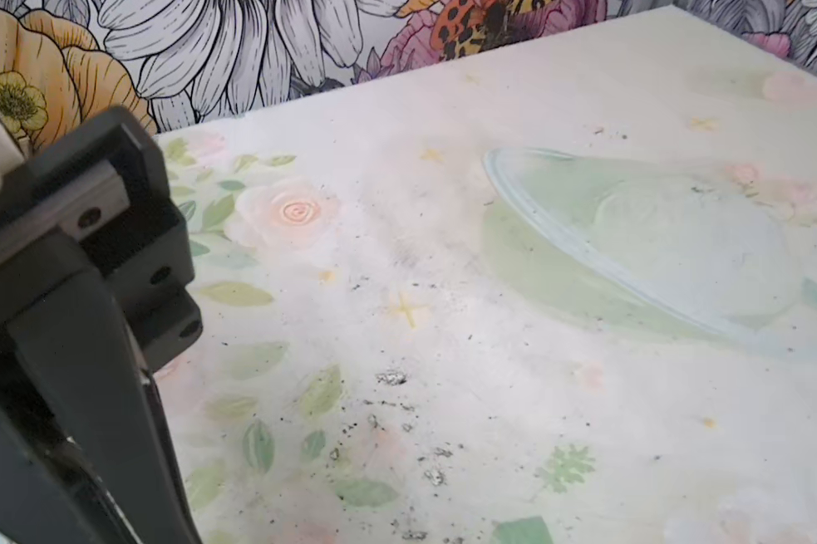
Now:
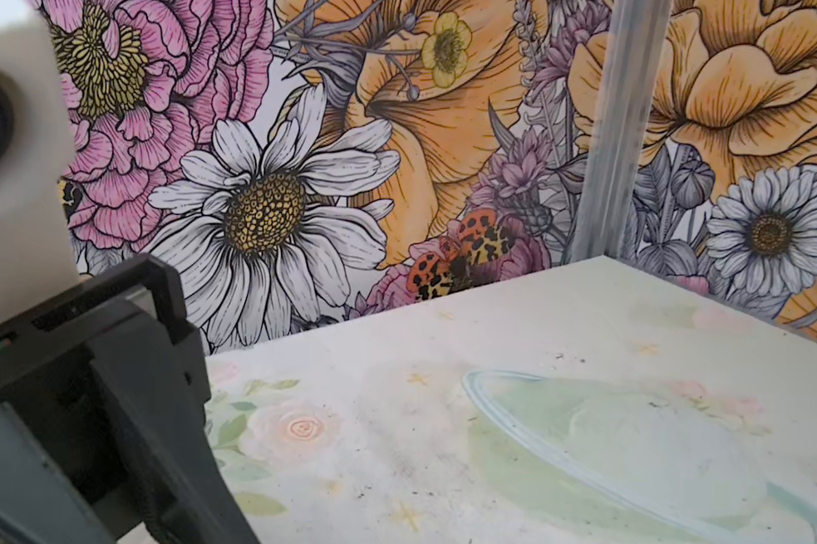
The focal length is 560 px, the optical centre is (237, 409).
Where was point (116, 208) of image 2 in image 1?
out of view
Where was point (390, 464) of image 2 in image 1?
[390, 253]
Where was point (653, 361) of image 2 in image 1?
[706, 139]
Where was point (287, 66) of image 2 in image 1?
out of view
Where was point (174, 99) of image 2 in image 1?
out of view
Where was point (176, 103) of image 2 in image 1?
out of view
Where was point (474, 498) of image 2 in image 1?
[479, 291]
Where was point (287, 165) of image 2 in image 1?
out of view
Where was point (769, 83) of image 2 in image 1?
out of view
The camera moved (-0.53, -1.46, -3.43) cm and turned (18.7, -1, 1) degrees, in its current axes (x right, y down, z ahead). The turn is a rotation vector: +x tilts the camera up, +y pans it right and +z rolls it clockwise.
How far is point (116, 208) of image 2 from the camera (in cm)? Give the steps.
Same point in image 1: out of view, so can't triangulate
Depth by eye ≈ 62.6 cm
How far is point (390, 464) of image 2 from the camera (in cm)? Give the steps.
Same point in image 1: (390, 253)
Lens distortion: small, but non-square pixels can throw off triangulation
Depth by eye ≈ 46.9 cm
